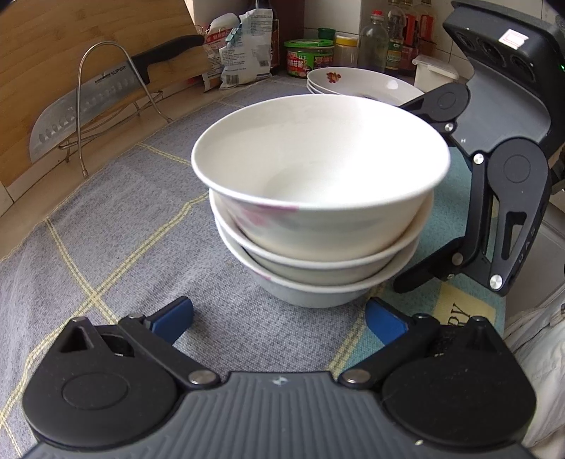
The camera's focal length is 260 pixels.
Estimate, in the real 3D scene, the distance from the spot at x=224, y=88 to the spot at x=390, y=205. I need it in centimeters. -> 45.5
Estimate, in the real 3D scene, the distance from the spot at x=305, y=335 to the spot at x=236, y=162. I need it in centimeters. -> 9.9
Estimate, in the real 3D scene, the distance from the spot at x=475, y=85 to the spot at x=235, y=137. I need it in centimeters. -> 16.8
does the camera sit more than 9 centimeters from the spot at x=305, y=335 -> Yes.
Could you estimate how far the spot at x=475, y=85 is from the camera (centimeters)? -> 12.1
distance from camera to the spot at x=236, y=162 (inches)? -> 5.1
